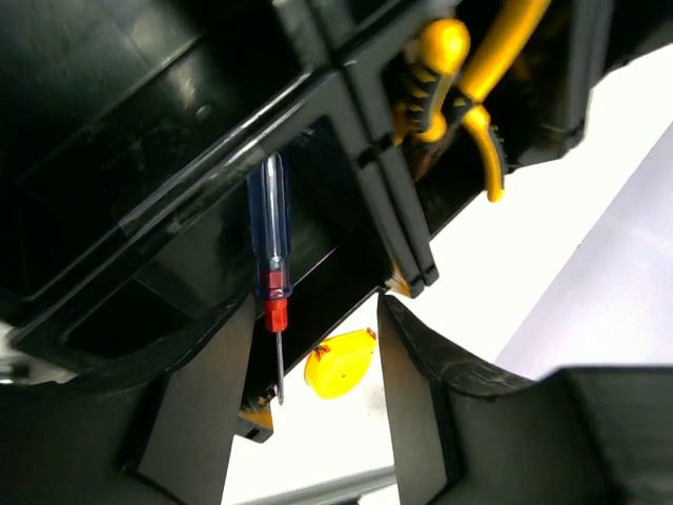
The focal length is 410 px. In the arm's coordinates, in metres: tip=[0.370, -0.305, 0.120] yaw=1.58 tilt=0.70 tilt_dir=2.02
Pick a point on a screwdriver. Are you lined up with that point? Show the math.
Screwdriver: at (267, 184)
Where the gripper would land if lowered straight down: (209, 207)
Error right in the picture ≈ 0.023 m
Error up in the picture ≈ 0.014 m
Picture right, in the arm's axes = (cos(yaw), sin(yaw)) = (cos(1.58), sin(1.58)) = (-0.009, 1.000)
Picture up, in the arm's axes = (-sin(yaw), cos(yaw)) = (-1.000, -0.009)
Move = error right × picture right + error up × picture up = 0.023 × (-0.009, 1.000) + 0.014 × (-1.000, -0.009) = (-0.014, 0.023) m
Target = tip + move = (0.370, -0.305) + (-0.014, 0.023) = (0.356, -0.282) m
Length of the move = √((-0.014)² + 0.023²) = 0.027 m
Lined up (within 0.02 m)? 0.027 ≥ 0.02, so no
